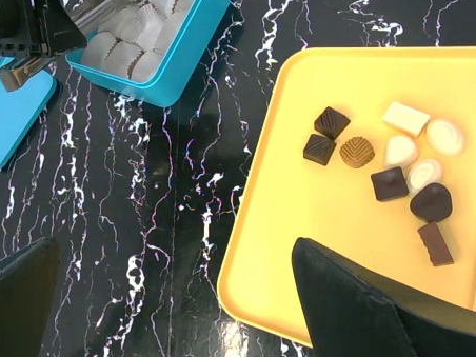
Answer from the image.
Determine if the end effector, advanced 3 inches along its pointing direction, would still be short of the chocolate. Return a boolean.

true

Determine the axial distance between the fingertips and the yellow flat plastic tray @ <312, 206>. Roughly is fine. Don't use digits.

seven inches

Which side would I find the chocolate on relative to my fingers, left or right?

right

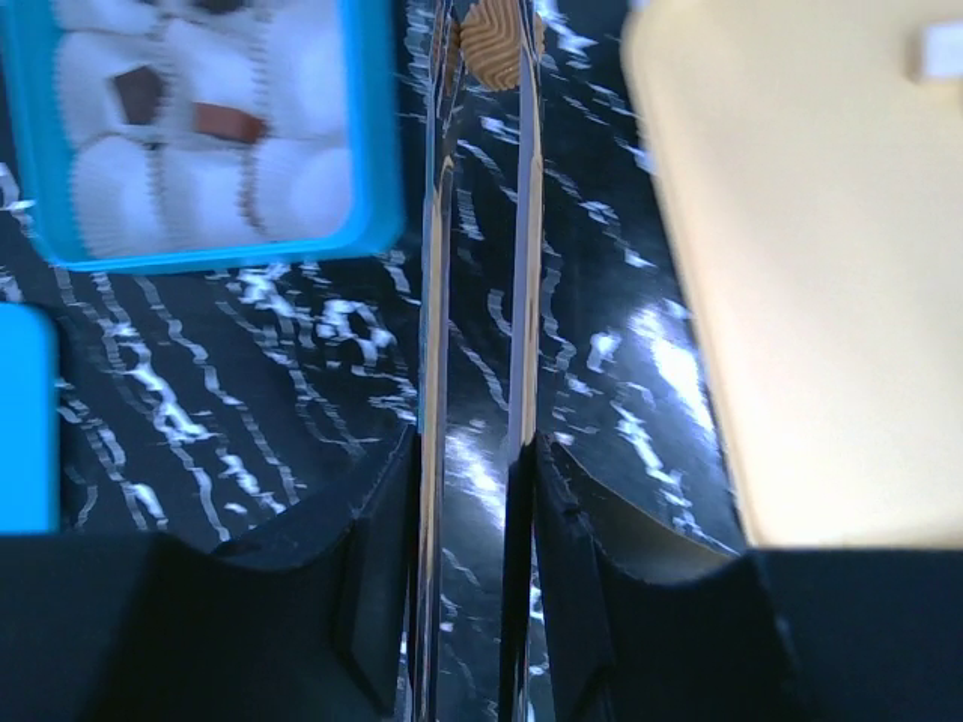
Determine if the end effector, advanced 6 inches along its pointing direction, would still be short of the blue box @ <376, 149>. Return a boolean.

true

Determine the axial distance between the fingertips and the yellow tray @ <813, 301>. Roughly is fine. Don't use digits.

five inches

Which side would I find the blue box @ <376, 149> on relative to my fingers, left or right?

left

